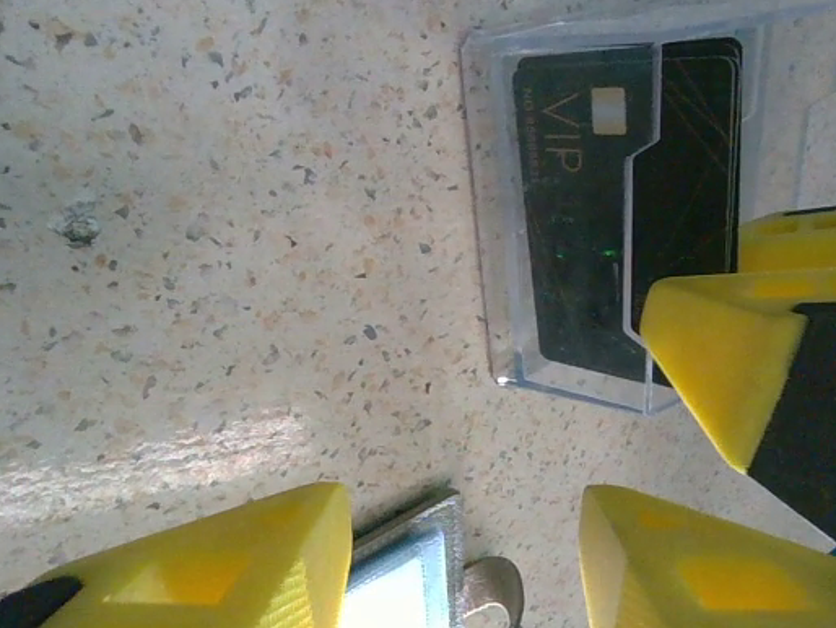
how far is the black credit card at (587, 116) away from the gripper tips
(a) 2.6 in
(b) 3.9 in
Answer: b
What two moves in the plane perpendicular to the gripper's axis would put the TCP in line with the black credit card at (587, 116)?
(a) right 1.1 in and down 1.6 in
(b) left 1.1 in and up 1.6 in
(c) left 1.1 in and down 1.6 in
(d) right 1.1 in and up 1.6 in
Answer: d
